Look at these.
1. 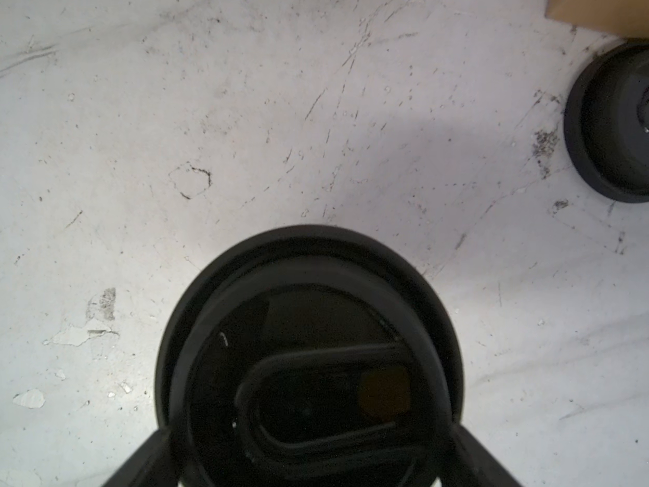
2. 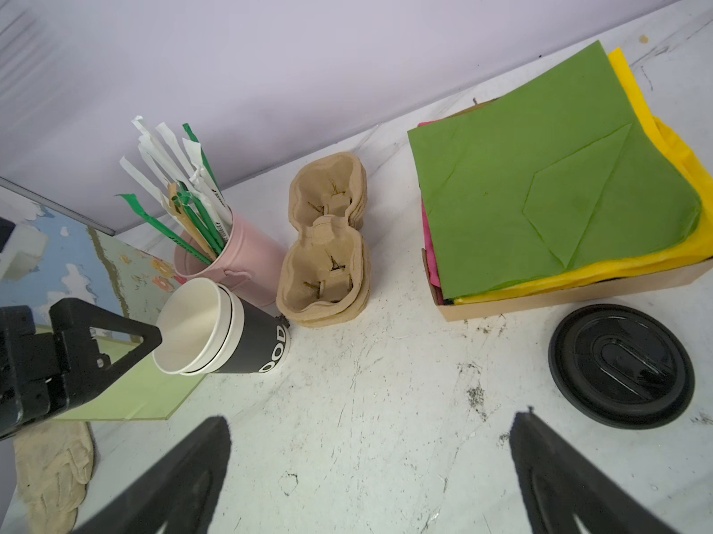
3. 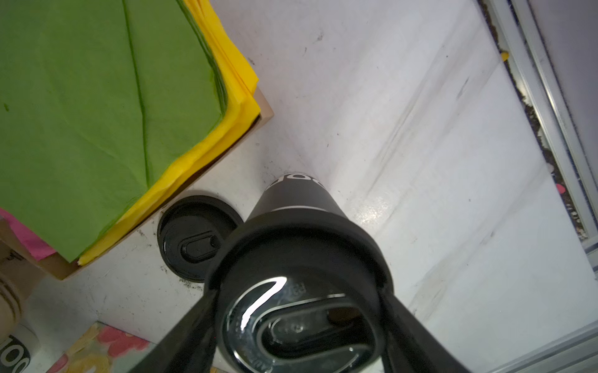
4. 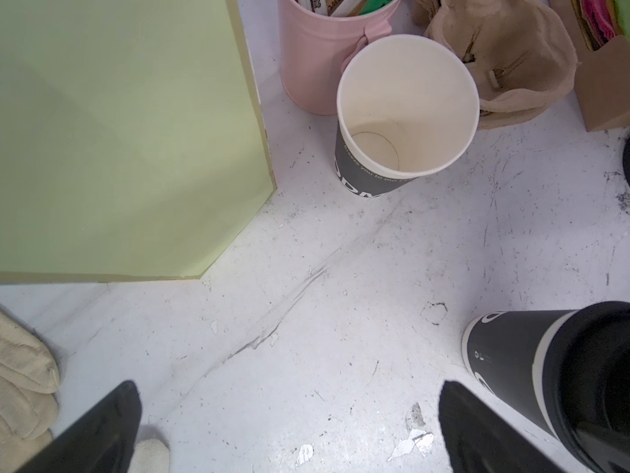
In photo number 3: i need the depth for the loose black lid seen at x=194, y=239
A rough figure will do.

It's roughly 8 in from the lens.

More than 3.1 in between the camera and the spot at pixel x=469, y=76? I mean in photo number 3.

yes

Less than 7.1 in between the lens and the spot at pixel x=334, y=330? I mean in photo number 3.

yes

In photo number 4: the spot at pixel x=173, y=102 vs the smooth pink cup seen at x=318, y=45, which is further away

Probably the smooth pink cup seen at x=318, y=45.

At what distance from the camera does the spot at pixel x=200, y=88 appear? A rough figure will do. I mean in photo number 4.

I'd say 4 in.

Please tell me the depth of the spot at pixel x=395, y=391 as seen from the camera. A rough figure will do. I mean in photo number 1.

Approximately 4 in.

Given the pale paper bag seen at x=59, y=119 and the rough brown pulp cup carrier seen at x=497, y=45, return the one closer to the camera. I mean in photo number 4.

The pale paper bag is in front.

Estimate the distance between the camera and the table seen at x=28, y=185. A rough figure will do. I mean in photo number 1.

Roughly 8 in.

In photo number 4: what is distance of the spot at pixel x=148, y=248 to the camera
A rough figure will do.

It's about 6 in away.

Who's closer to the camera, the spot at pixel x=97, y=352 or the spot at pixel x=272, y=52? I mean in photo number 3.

The spot at pixel x=272, y=52 is closer to the camera.

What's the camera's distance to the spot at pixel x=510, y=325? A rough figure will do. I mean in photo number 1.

9 in.

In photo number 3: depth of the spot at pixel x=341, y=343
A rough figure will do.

3 in from the camera.

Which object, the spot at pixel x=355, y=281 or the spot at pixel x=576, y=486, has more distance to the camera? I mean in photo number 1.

I'd go with the spot at pixel x=576, y=486.

